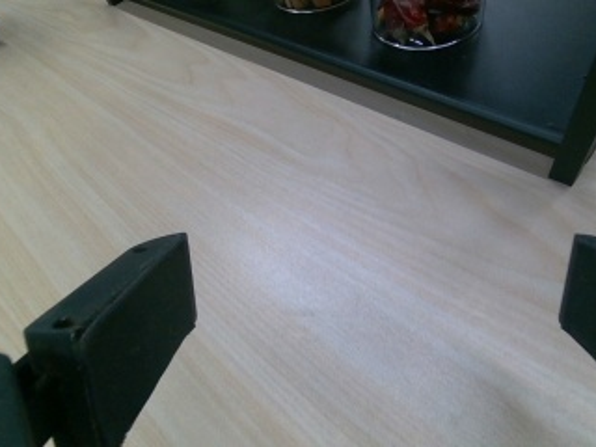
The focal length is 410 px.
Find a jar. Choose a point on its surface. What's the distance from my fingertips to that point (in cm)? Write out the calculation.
Where the fingertips would meet: pixel (372, 246), depth ~ 11.2 cm
Jar: pixel (416, 23), depth ~ 21.5 cm
Forward = object depth - fingertip depth = 21.5 - 11.2 = 10.3 cm
Right of the fingertips ~ 3.2 cm
Down from the fingertips ~ -11.3 cm
Total distance = sqrt(forward**2 + right**2 + down**2) = sqrt(10.3**2 + 3.2**2 + (-11.3)**2) = 15.6 cm
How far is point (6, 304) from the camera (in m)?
0.180
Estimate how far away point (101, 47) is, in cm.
30.9
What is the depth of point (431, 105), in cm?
19.5
